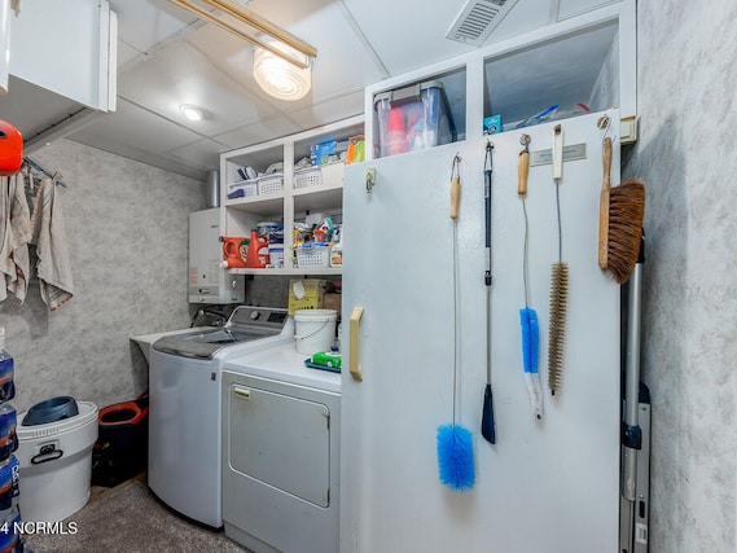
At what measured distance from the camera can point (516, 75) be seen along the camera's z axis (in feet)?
3.95

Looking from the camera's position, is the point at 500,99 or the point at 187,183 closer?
the point at 500,99

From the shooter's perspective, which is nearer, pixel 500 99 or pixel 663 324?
pixel 663 324

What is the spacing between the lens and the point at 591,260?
2.67ft

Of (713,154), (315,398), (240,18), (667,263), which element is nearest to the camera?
(713,154)

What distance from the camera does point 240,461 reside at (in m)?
1.46

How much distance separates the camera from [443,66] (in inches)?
45.8

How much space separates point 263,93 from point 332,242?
0.82 meters

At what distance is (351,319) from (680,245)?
0.92m

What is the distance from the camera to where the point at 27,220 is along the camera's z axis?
68.2 inches

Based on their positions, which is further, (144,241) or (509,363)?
(144,241)

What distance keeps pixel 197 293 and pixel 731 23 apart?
291 centimetres

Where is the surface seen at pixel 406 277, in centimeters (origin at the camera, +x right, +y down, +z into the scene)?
(13, 0, 104)

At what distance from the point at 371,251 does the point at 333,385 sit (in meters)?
0.56

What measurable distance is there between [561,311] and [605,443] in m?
0.36

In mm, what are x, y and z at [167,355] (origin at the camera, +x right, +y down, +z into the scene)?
(-1112, 439, 1691)

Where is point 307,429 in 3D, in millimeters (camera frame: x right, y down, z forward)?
(-255, 643, 1271)

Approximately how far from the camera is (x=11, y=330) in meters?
1.81

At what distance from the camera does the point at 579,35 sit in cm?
101

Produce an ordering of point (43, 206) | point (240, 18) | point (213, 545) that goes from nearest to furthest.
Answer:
point (240, 18)
point (213, 545)
point (43, 206)

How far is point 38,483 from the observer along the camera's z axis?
5.20 ft

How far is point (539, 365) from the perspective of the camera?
2.80 feet

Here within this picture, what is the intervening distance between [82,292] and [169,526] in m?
1.59
